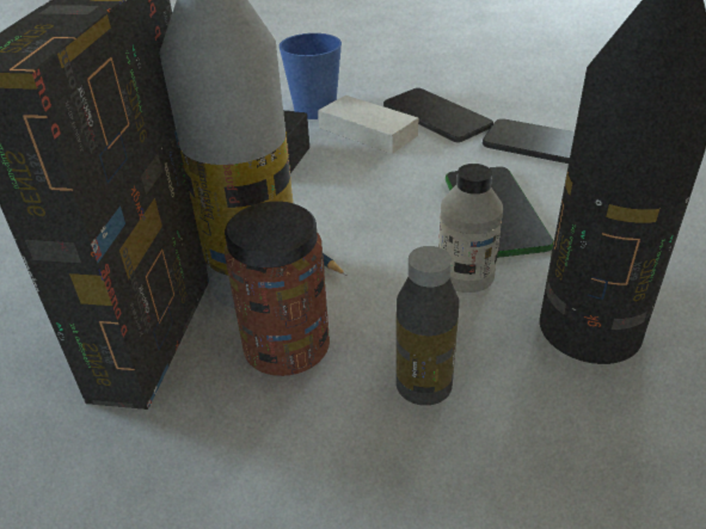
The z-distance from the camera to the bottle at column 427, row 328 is 47.7 cm.
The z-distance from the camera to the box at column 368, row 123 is 84.6 cm.
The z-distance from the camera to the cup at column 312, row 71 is 86.6 cm.
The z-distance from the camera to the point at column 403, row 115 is 86.1 cm.
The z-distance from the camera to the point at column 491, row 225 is 58.6 cm.
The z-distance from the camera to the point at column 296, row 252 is 48.3 cm.
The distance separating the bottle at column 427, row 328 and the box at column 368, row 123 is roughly 43.3 cm.
